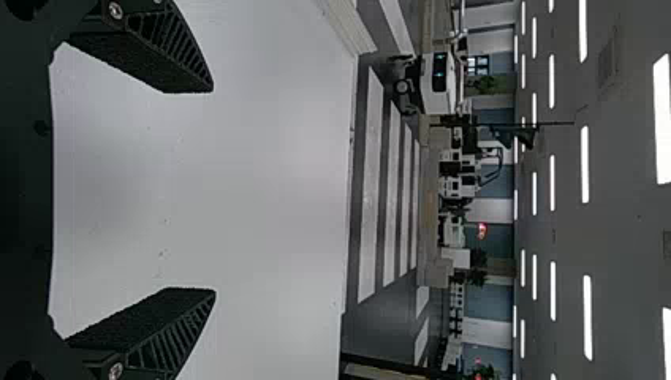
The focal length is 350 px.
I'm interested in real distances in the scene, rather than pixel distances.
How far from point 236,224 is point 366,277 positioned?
3117 mm

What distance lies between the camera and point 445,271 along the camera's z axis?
636.3cm

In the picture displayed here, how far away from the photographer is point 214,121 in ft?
1.008

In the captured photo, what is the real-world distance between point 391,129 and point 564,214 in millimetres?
4663

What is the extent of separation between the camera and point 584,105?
5.599m

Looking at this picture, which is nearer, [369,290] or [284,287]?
[284,287]

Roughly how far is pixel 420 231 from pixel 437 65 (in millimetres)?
3351

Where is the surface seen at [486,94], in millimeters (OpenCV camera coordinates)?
(5820, -3771, 13674)

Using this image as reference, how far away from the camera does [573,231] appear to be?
6.065m

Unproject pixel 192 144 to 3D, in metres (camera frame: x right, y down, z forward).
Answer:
(-0.123, -0.036, 0.283)

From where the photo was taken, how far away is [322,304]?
522 mm

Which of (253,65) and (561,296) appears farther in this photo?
(561,296)

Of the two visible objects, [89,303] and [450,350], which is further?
[450,350]

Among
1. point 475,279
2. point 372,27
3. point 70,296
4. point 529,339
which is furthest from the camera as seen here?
point 475,279

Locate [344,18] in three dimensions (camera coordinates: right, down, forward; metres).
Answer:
(0.005, -0.266, 0.535)

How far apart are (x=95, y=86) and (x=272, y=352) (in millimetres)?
322

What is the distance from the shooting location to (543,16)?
8775 millimetres

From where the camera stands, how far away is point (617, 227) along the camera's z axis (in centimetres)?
430.3

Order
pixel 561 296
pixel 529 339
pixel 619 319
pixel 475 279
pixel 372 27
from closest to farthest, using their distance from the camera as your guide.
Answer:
pixel 372 27 < pixel 619 319 < pixel 561 296 < pixel 529 339 < pixel 475 279

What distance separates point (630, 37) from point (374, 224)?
385.6 cm

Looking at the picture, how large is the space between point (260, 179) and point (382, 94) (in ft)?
11.783

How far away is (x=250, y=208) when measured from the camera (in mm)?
357

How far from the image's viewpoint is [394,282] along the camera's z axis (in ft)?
15.052
